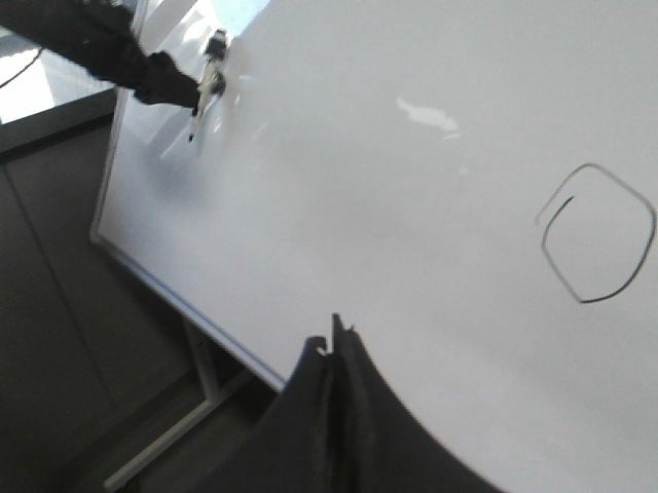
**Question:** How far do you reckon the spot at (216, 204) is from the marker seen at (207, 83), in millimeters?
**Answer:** 150

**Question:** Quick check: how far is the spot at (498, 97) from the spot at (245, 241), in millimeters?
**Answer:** 330

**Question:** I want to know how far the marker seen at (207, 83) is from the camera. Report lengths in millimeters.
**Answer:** 630

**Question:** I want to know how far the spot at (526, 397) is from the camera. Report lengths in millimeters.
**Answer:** 408

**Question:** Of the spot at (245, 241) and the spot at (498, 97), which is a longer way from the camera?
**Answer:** spot at (245, 241)

